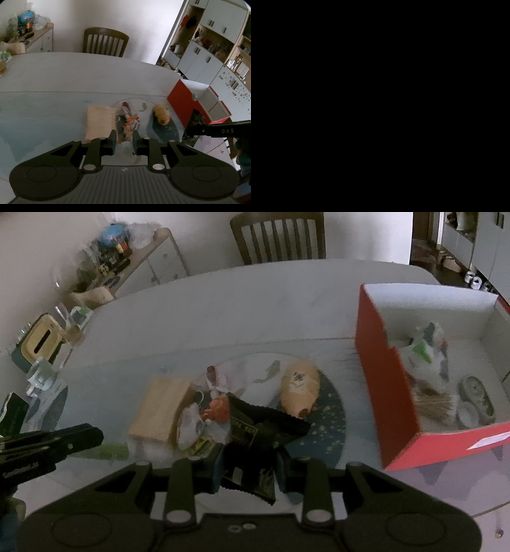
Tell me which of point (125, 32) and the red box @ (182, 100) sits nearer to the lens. The red box @ (182, 100)
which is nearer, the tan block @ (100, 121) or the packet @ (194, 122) The packet
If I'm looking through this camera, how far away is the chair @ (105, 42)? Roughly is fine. 44 inches
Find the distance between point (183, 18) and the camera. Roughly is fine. 84 inches
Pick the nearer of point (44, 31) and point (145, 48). Point (44, 31)
